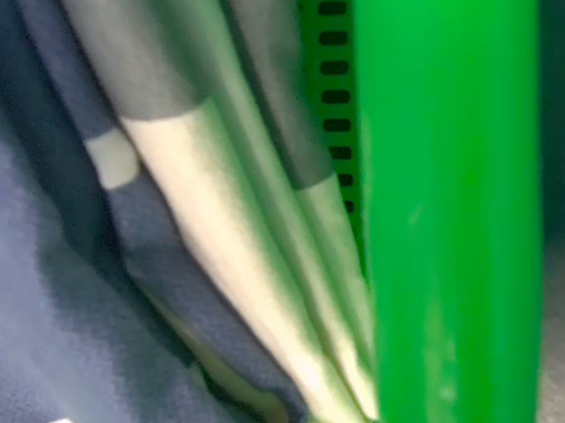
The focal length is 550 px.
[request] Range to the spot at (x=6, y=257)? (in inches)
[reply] around 4.4 inches
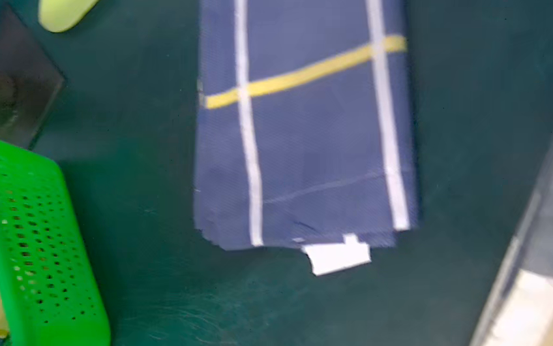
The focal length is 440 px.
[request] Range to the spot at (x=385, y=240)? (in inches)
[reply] around 10.7 inches
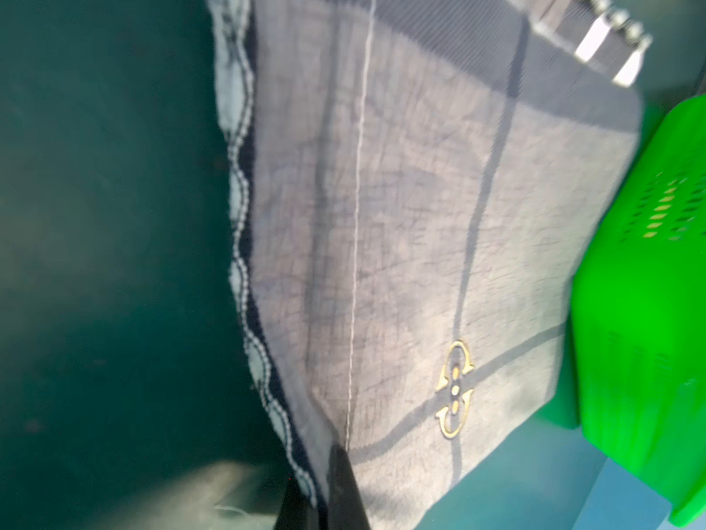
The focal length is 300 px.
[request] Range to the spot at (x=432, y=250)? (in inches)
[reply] around 3.9 inches
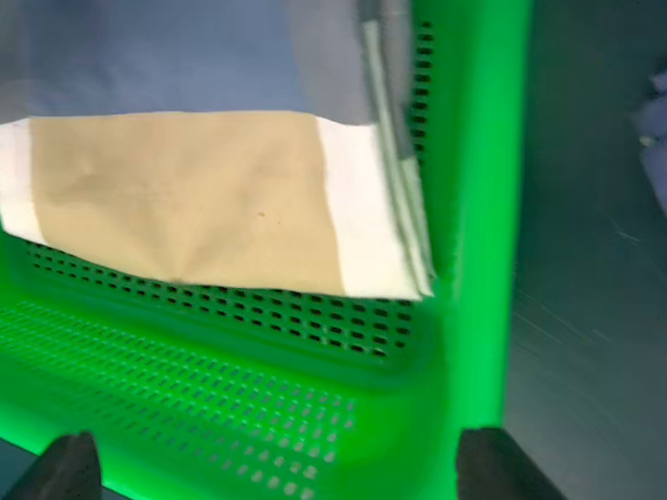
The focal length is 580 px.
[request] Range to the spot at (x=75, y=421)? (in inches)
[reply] around 10.7 inches
